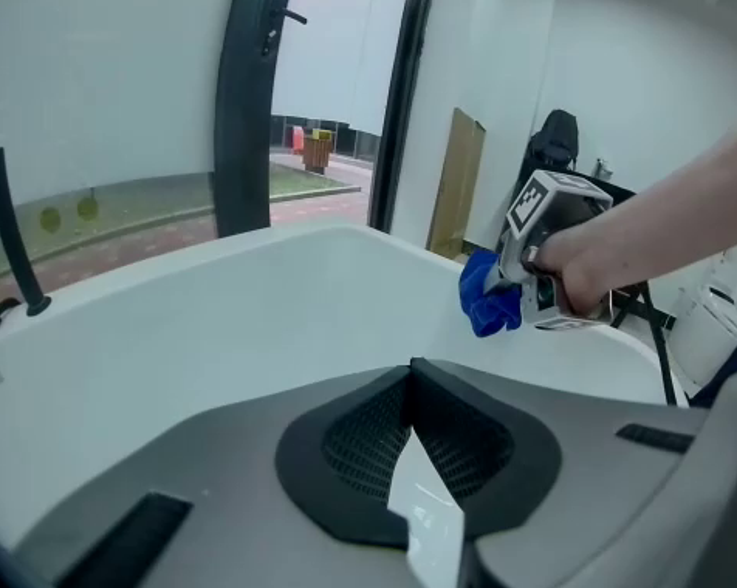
<question>i need the depth for point 423,113
Measure in centimeters. No need to be exact.</question>
<answer>97</answer>
<question>Find the distance between point 559,85 and the camera. Measure in centimeters. No need to be exact.</question>
<answer>88</answer>
<question>What distance separates point 449,218 from the camera in centimeters? No need to be exact.</question>
<answer>133</answer>
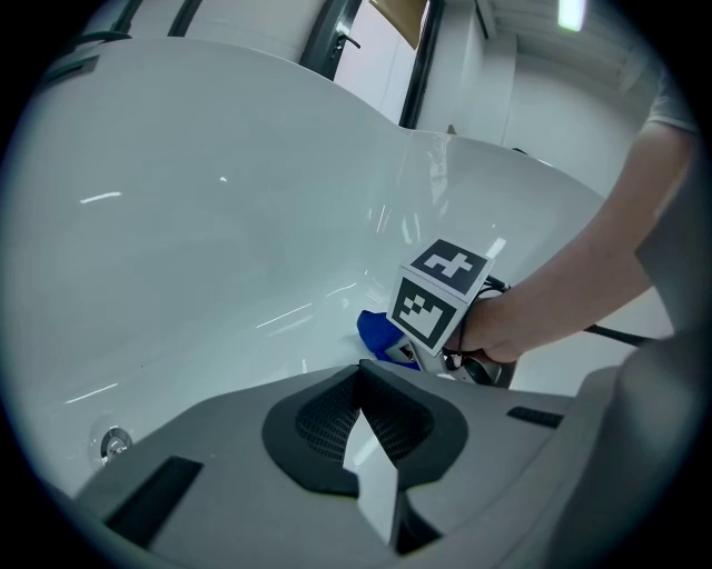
<question>i need the depth for point 398,160
Measure in centimeters. No need to be exact.</question>
<answer>38</answer>
<question>Find the distance between point 376,132 and the camera. Measure in centimeters. No need to be exact.</question>
<answer>33</answer>
<question>What distance separates point 353,166 from the camera in centimeters? No need to be exact.</question>
<answer>33</answer>
